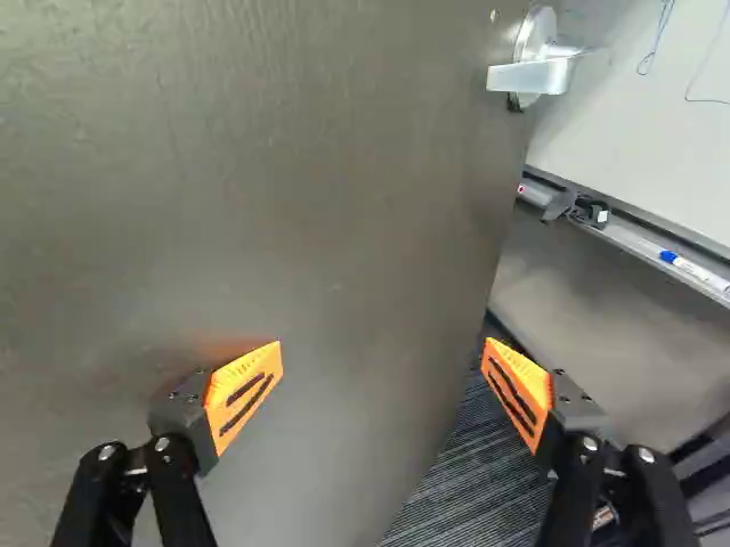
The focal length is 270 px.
> Which would the camera see as farther away: pixel (520, 503) or the marker tray at (639, 242)?
Pixel (520, 503)
> From where the camera stands, is pixel (537, 336) or the whiteboard at (656, 125) closer?
The whiteboard at (656, 125)
> How far apart are the whiteboard at (656, 125) and the marker tray at (639, 242) in real space, point to point?
Roughly 23.2 cm
> depth of pixel (646, 62)
Roughly 50.6 cm
> Would you say pixel (167, 531) sits under 20 cm away from the camera?
Yes
